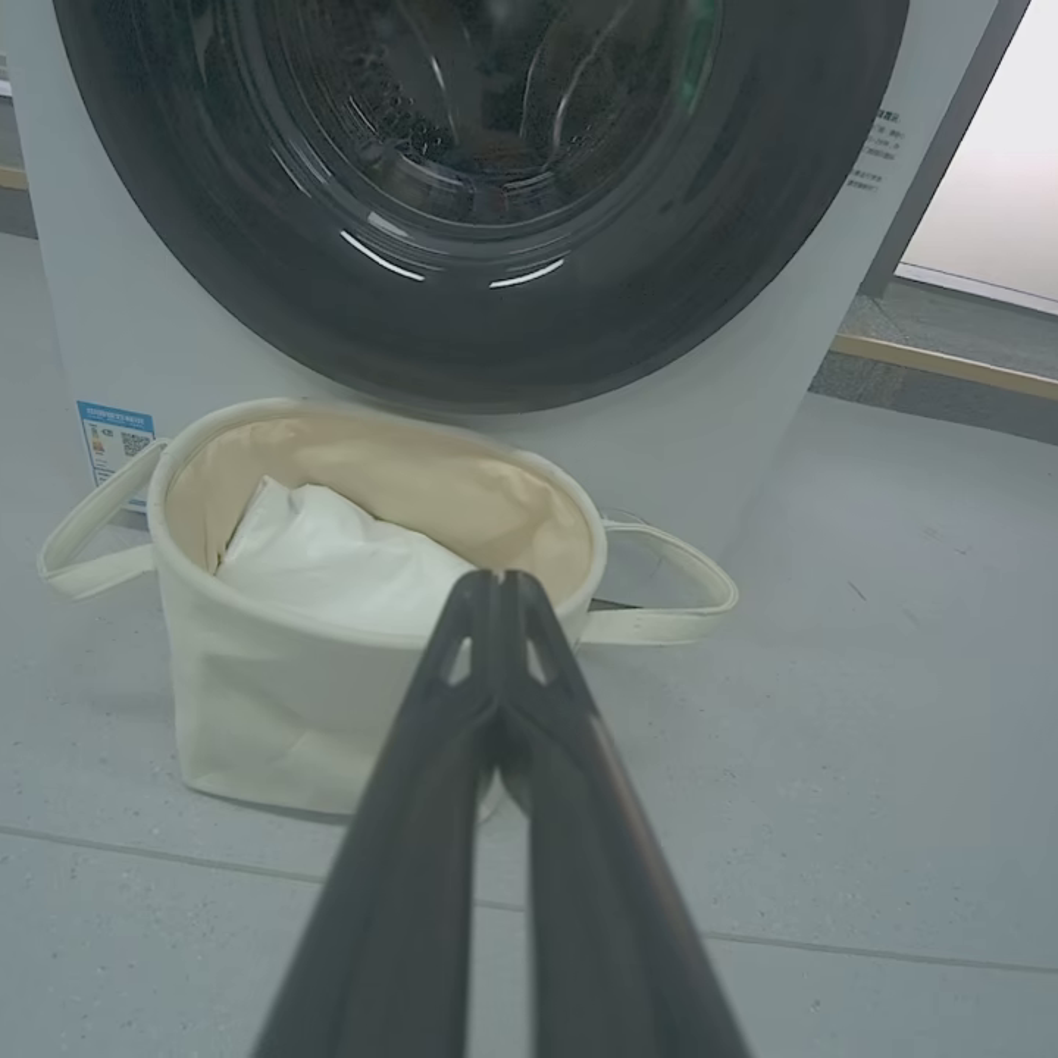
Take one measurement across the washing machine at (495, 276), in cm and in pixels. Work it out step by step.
Real size ≈ 61.0 cm
Opposite edges: (47, 276), (860, 276)
Size in pixels = 860 - 47 = 813 px
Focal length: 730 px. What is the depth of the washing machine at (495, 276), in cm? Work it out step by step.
Distance from the camera = focal length × real size / size in pixels = 730 × 61.0 / 813 = 54.8 cm
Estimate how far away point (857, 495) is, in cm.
104.5
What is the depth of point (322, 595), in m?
0.590
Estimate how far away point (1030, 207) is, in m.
1.434
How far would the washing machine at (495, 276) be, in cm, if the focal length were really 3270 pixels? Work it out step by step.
Distance from the camera = focal length × real size / size in pixels = 3270 × 61.0 / 813 = 245.4 cm
